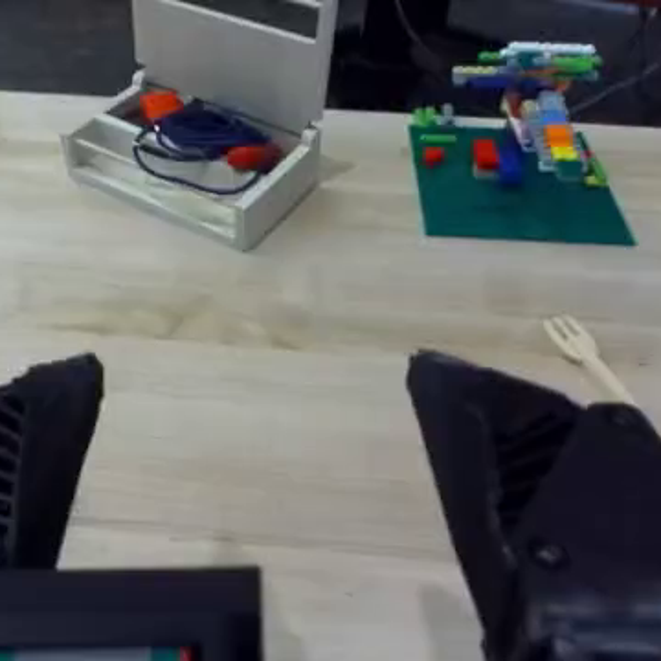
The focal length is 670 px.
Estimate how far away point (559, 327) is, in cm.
45.7
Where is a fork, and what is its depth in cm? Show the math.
Pixel: (581, 353)
Opposite edges: (551, 318), (636, 403)
Size in the image = sqrt((636 - 551)**2 + (403 - 318)**2) = 120 px
Real size ~ 7.5 cm
Distance from the camera = focal length * real size / size in the image = 670 * 7.5 / 120 = 41.9 cm
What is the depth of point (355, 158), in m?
0.603
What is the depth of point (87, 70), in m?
2.593
